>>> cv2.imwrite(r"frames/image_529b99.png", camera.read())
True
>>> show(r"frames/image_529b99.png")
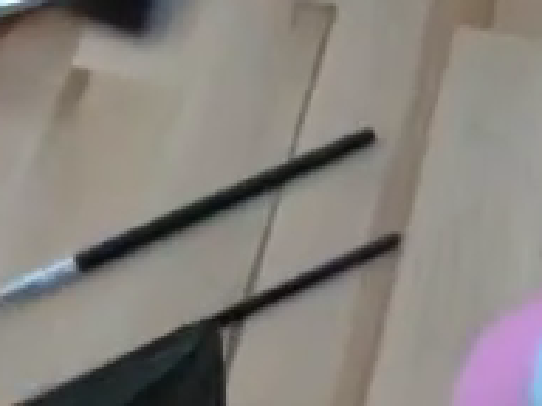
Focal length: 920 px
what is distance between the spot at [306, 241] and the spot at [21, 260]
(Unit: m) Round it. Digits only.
0.09
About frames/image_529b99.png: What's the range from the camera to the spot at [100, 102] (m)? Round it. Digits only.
0.34
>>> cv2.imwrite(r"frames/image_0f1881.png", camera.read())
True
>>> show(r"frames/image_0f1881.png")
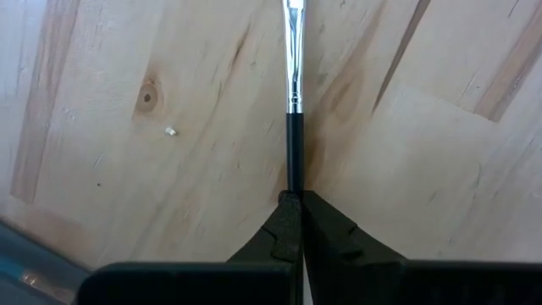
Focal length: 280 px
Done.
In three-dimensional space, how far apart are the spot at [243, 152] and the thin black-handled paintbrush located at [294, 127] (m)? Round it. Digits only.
0.02
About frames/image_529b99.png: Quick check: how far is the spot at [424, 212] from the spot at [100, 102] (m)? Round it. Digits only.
0.12
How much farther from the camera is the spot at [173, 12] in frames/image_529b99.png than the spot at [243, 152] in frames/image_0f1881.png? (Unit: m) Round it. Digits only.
0.25
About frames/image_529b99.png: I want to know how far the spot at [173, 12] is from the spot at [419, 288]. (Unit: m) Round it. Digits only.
0.14
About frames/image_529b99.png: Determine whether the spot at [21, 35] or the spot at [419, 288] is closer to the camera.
spot at [419, 288]
